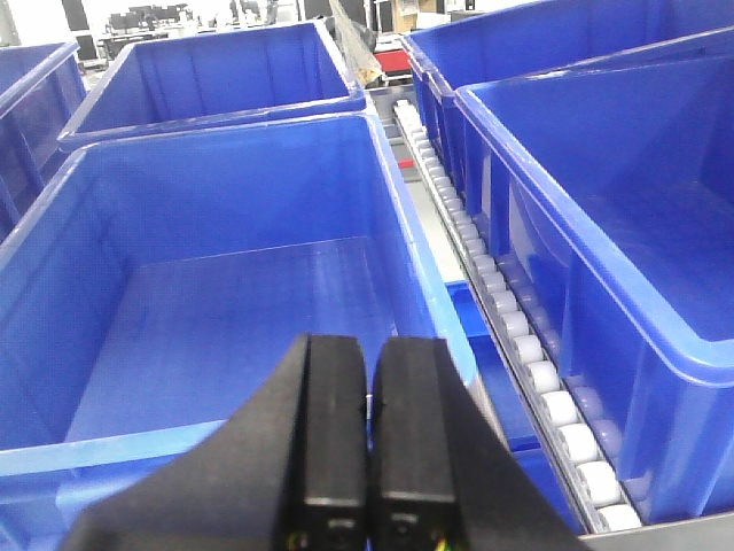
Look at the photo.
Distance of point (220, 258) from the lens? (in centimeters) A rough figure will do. 68 cm
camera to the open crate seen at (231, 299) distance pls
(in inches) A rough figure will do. 24 in
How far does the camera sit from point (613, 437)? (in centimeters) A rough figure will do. 41 cm
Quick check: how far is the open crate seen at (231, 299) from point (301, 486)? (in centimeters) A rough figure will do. 55 cm
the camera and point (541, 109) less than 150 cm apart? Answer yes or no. yes
